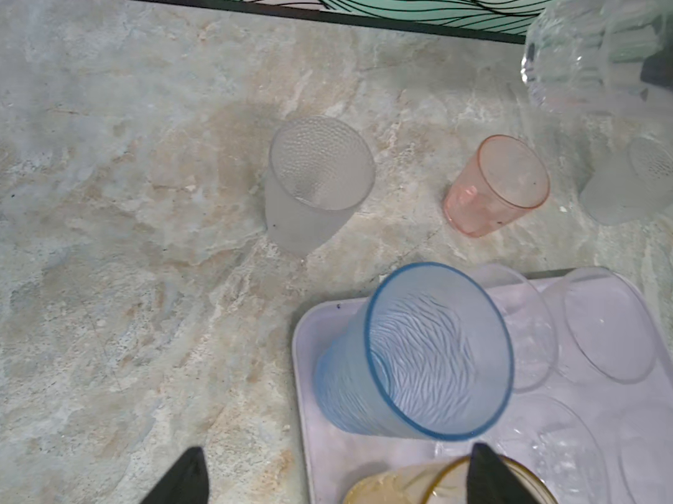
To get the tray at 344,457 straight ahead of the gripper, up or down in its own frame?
Down.
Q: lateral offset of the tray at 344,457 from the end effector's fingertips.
Right by 0.007 m.
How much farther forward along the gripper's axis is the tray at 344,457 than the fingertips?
Approx. 0.142 m.
